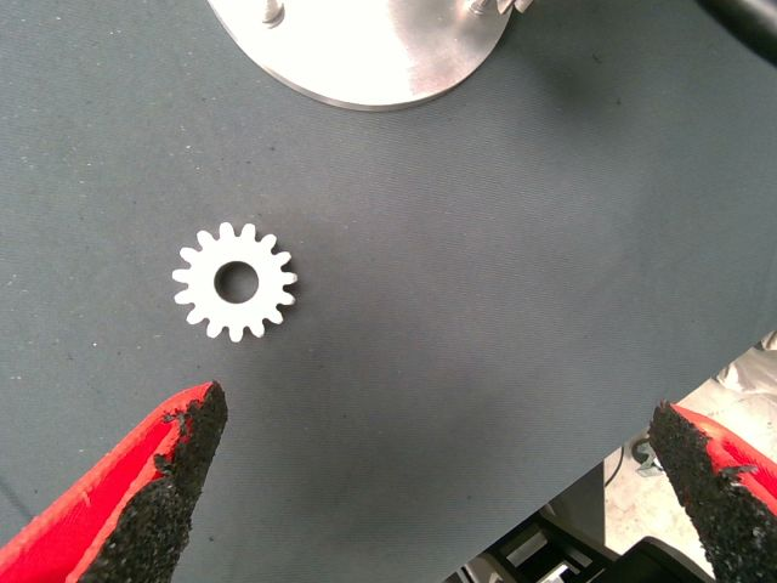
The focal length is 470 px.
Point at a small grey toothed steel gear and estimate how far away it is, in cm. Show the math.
Pixel: (233, 248)
Opposite edges: (177, 301), (281, 266)
Span in pixels = √((281 - 177)² + (301 - 266)²) = 110 px
Physical span ≈ 3.7 cm
Depth = focal length × physical span / span in pixels = 470 × 3.7 / 110 = 15.8 cm
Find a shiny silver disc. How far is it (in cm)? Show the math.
Pixel: (370, 55)
Opposite edges: (248, 55), (487, 55)
Span in pixels = 487 - 248 = 239 px
Physical span ≈ 9.9 cm
Depth = focal length × physical span / span in pixels = 470 × 9.9 / 239 = 19.5 cm
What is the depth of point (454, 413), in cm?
21.3
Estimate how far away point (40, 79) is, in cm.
16.6
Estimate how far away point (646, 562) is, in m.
0.46
